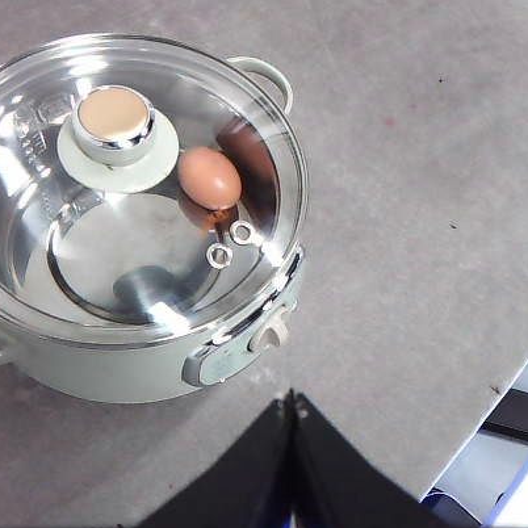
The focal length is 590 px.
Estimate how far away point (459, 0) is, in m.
0.714
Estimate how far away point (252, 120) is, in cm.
43.7
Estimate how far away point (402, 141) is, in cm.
61.4
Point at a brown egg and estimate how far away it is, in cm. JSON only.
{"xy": [209, 177], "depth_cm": 44.4}
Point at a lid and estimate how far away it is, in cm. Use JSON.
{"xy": [113, 181], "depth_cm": 35.7}
